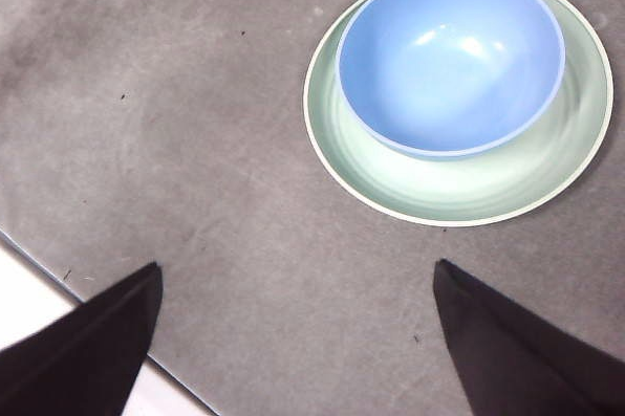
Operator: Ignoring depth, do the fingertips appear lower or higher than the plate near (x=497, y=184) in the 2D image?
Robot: In the 2D image, the fingertips appear lower than the plate near (x=497, y=184).
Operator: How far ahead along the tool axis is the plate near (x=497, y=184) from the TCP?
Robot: Roughly 183 mm ahead of the tips.
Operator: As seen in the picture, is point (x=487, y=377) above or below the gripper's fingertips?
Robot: In the picture, point (x=487, y=377) is below the gripper's fingertips.
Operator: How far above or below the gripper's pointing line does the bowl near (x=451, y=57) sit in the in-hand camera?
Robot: A correction of 17 mm up.
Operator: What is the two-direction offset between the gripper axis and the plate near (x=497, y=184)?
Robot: Go 131 mm to the right and 55 mm down.
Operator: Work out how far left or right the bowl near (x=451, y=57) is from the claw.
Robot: Close to 116 mm to the right.
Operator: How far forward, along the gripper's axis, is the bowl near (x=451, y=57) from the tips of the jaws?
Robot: Estimated 259 mm.
